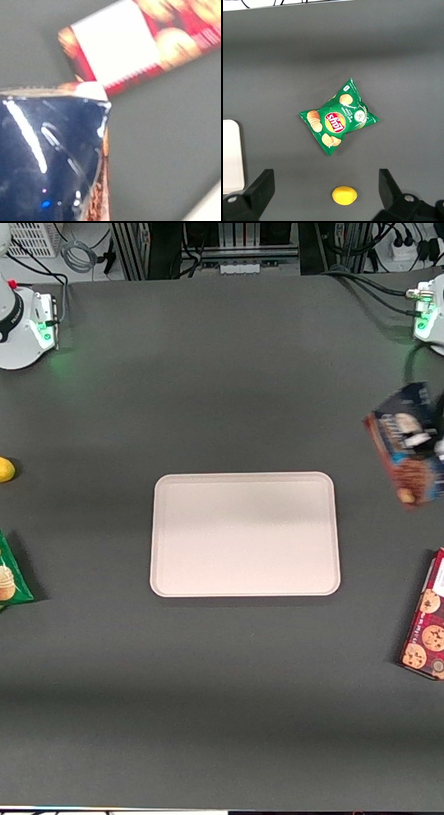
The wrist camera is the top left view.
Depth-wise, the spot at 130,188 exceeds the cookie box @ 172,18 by 3 inches.
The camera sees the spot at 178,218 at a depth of 19 inches.
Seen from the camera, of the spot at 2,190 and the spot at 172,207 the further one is the spot at 172,207.
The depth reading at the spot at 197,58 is 17 inches.
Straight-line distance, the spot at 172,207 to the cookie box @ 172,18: 8 inches.
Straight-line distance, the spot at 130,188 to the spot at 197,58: 6 inches.
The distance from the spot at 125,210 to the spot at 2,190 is 16 inches.
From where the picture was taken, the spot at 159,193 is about 19 inches away.
